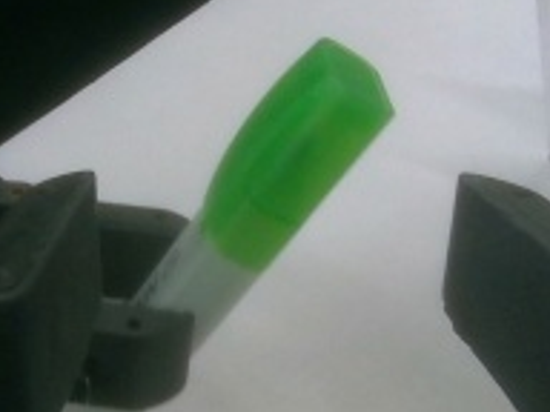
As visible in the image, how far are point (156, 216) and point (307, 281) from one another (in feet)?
0.437

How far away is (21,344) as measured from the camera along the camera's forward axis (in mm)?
66

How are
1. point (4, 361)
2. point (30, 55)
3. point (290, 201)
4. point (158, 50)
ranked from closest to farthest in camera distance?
point (4, 361) < point (290, 201) < point (158, 50) < point (30, 55)

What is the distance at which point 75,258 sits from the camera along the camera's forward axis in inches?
3.33

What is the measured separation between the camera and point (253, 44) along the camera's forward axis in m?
0.444

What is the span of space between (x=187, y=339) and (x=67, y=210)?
1.93 inches

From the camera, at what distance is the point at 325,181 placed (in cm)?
10.7

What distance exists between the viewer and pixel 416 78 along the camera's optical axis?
35.3 centimetres

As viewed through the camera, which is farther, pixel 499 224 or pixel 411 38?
pixel 411 38

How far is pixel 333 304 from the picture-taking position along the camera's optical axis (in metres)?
0.256

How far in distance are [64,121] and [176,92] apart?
0.299 feet

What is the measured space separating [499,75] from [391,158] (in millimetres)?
79

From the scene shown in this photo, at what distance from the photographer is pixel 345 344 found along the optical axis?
241 mm

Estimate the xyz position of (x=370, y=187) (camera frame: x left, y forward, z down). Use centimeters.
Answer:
(-4.4, 30.0, -0.9)

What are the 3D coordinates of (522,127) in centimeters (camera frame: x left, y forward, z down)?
(-11.4, 29.9, -3.7)

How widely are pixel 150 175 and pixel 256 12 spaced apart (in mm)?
186

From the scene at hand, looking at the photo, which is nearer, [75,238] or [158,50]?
[75,238]

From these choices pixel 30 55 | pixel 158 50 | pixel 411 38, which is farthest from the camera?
pixel 30 55

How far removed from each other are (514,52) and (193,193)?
0.188 m

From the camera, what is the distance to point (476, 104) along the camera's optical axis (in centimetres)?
32.2

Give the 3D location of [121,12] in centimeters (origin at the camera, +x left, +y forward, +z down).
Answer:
(25.5, 100.2, -32.2)

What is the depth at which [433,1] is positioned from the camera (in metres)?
0.410

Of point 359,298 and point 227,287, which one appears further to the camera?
point 359,298
